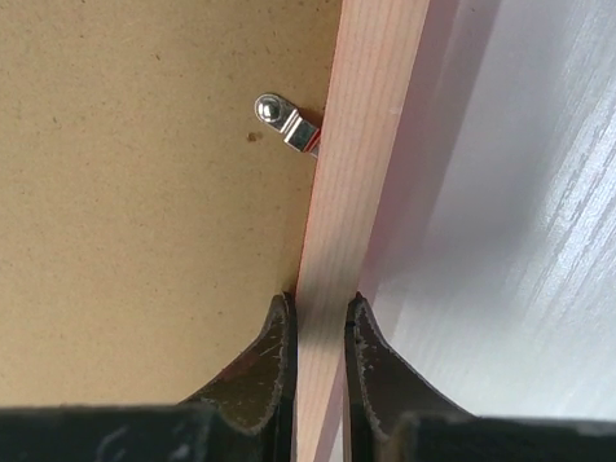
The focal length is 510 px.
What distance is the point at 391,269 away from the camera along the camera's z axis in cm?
14.0

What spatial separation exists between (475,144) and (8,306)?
158 millimetres

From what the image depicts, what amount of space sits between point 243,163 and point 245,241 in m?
0.024

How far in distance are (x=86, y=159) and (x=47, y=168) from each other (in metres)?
0.013

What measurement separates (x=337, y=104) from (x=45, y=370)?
0.149 meters

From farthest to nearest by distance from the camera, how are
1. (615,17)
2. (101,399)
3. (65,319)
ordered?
(101,399) > (65,319) > (615,17)

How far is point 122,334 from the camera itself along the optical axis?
0.175m

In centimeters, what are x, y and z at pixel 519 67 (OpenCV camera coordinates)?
(4.5, -3.5, 10.6)

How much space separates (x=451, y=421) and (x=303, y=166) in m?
0.106

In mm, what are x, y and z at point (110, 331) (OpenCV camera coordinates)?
(-66, 34, 175)

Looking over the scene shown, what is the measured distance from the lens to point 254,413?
0.238 feet

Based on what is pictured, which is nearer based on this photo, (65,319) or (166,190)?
(166,190)

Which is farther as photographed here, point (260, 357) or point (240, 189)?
point (240, 189)

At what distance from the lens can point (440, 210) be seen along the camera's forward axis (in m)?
0.127

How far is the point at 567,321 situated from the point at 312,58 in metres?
0.096

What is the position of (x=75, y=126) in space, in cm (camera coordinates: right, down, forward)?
(-6.1, -2.8, 13.8)

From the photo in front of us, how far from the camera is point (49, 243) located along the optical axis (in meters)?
0.159

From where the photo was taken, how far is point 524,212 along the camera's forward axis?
12.2 centimetres

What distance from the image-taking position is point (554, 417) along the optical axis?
151 millimetres

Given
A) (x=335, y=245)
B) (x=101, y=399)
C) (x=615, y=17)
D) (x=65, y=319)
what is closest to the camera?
(x=615, y=17)

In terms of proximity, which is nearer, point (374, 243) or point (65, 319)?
point (374, 243)

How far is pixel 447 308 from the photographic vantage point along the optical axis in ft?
0.469

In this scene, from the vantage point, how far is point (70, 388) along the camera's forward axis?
0.633 ft
